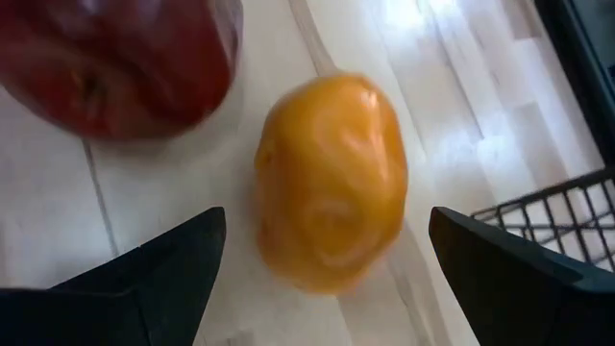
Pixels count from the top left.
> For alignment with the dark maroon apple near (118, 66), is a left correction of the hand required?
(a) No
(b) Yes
b
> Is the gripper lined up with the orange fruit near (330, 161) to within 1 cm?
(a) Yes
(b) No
b
